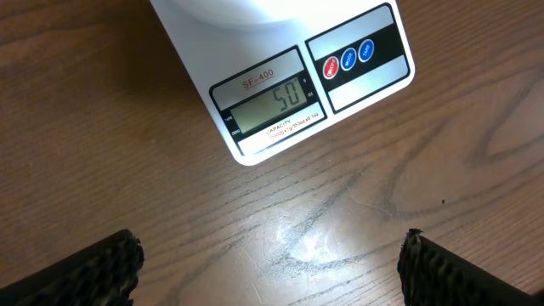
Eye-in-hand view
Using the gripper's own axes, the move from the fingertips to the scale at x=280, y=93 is 0 in to the right, 1 in up and 5 in forward.
